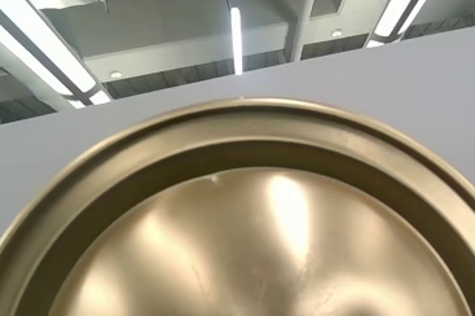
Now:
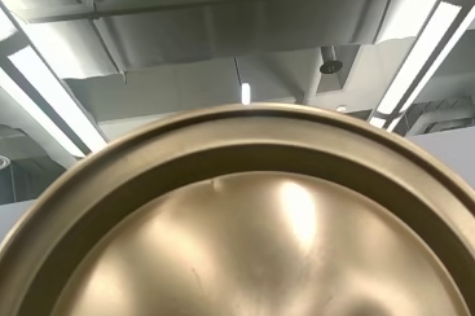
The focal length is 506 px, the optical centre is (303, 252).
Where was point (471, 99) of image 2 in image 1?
[473, 17]
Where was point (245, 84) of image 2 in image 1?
[234, 9]
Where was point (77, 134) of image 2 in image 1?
[62, 71]
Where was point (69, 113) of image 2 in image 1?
[51, 47]
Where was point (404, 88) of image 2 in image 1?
[402, 7]
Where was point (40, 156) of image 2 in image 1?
[26, 96]
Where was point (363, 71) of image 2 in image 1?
out of view
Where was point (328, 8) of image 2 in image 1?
out of view
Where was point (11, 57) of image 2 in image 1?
out of view
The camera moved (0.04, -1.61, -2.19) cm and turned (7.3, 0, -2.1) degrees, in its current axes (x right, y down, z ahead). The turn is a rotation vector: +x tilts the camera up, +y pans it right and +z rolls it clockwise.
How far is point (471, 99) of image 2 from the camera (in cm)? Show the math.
Same point in image 1: (473, 17)
Lens distortion: small
Without the rotation = (473, 17) rotated by (-7.3, 0, 2.1) degrees = (472, 97)
Disparity in y = 97 - 99 = -2 px, too small to triangulate
Estimated depth ≈ 403.2 cm
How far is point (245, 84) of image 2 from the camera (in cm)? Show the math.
Same point in image 1: (234, 9)
Lens distortion: small
Without the rotation = (234, 9) rotated by (-7.3, 0, 2.1) degrees = (245, 82)
Disparity in y = 82 - 84 = -2 px, too small to triangulate
Estimated depth ≈ 318.7 cm
